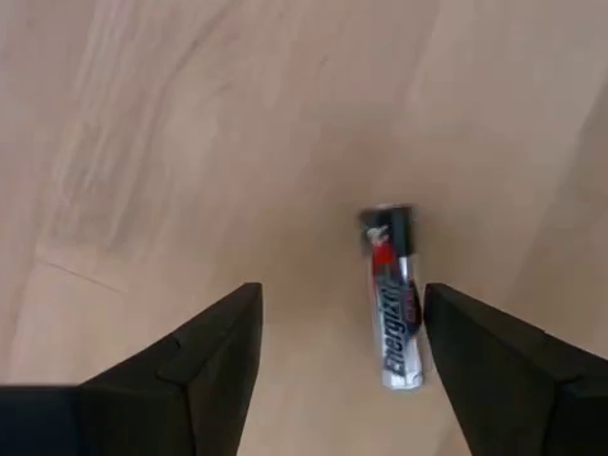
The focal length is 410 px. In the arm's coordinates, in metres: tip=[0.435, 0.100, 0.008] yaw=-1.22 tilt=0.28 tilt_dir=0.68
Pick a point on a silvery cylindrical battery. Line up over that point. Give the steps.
Silvery cylindrical battery: pixel (388, 236)
Where the gripper would land: (351, 295)
Offset right in the image ≈ 0.010 m
Offset up in the image ≈ 0.019 m
Image right, in the arm's axes = (cos(yaw), sin(yaw)) = (cos(-1.22), sin(-1.22)) = (0.344, -0.939)
Image up, in the arm's axes = (-sin(yaw), cos(yaw)) = (0.939, 0.344)
Move = offset right * image right + offset up * image up = 0.010 * (0.344, -0.939) + 0.019 * (0.939, 0.344) = (0.021, -0.003) m
Target = tip + move = (0.435, 0.100) + (0.021, -0.003) = (0.456, 0.097) m
Distance to move = sqrt(0.021^2 + (-0.003)^2) = 0.021 m
Lined up before moving (within 0.02 m)? 0.021 >= 0.02, so no
